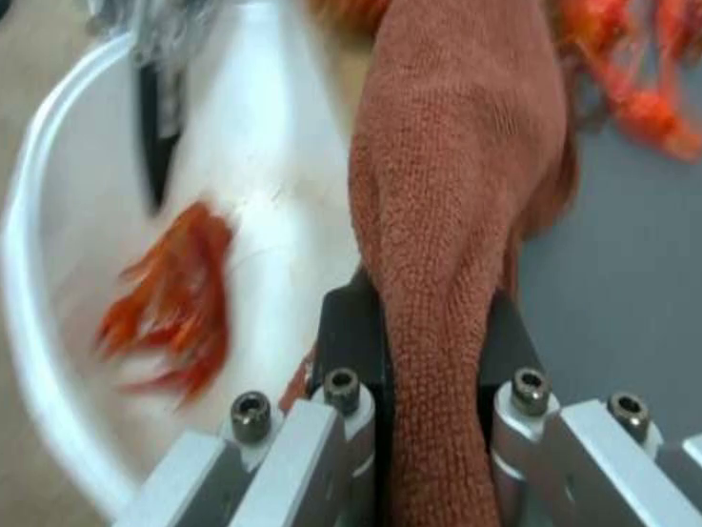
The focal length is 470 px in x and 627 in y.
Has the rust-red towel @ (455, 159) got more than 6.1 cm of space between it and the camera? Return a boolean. True
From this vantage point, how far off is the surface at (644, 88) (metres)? About 0.230 m.
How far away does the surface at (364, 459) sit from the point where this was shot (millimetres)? About 86 mm from the camera.
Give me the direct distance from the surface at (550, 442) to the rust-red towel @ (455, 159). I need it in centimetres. They're about 5.5 cm apart.
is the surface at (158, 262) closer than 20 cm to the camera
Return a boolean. False
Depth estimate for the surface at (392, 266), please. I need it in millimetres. I'd say 104 mm.
